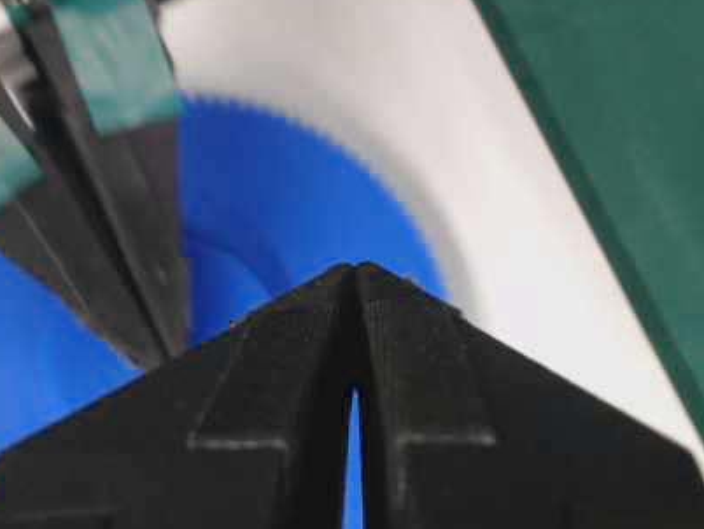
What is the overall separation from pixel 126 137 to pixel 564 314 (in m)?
0.144

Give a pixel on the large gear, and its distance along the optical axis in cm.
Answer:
[265,242], 31.4 cm

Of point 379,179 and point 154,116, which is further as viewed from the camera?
point 379,179

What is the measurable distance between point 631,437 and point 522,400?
0.011 meters

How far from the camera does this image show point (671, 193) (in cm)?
32.6

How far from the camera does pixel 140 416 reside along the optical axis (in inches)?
3.72

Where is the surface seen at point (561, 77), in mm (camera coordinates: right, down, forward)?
(62, -55, 336)

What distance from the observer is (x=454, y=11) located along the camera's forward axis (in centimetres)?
33.6

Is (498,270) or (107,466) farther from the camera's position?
(498,270)

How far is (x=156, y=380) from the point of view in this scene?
103 mm

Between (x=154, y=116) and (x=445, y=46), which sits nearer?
(x=154, y=116)

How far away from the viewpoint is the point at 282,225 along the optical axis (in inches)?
12.37

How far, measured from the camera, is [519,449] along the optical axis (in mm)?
90

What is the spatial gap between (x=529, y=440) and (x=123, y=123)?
0.142 meters

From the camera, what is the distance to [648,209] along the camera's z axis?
1.065ft

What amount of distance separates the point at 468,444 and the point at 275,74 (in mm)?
254

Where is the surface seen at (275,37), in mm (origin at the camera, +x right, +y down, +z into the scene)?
(-22, -67, 335)

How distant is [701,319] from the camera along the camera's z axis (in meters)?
0.316
